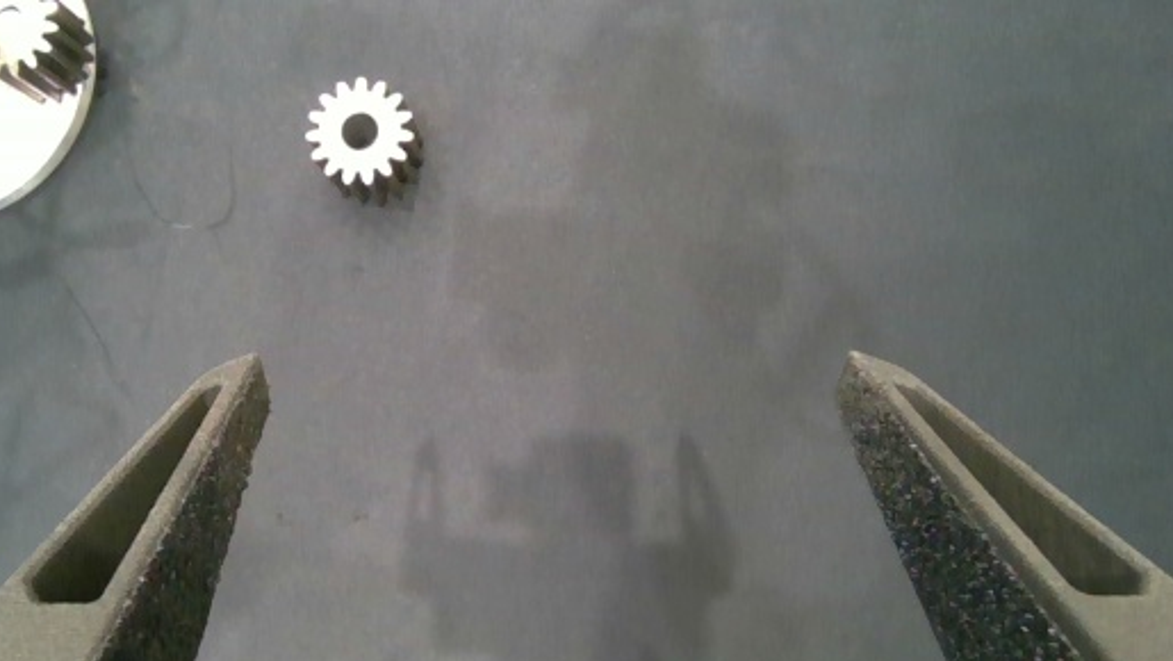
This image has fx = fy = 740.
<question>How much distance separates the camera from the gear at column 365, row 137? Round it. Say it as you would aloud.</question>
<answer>twelve inches</answer>
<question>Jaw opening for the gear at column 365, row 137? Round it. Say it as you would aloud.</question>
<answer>two inches</answer>
